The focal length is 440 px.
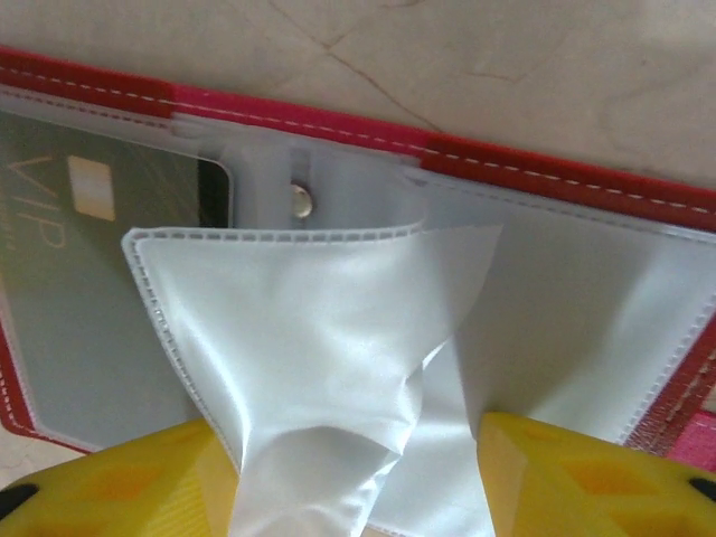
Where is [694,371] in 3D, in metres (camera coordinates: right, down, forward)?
(0.059, 0.018, 0.075)

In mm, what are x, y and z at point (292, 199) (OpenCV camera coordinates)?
(-10, -12, 76)

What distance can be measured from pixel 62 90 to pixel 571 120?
0.087 metres

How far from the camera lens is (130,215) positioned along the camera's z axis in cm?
8.4

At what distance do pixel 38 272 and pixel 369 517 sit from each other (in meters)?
0.100

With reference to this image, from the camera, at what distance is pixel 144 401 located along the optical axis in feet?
0.358

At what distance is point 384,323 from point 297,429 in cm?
3.1

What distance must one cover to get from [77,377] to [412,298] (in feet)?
0.296

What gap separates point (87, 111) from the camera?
0.079 m

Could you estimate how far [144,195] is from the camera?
0.082 meters

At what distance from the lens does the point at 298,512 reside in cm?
10.2

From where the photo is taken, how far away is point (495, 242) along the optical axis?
7.4 centimetres

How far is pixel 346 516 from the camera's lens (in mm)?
106

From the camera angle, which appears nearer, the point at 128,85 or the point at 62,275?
the point at 128,85

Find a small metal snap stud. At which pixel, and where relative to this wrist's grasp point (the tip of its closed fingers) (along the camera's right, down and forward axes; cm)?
(299, 200), offset (-1.1, -4.7, -1.7)

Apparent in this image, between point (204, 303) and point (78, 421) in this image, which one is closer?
point (204, 303)

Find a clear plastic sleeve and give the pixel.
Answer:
(326, 337)

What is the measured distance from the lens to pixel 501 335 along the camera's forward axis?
0.081 m
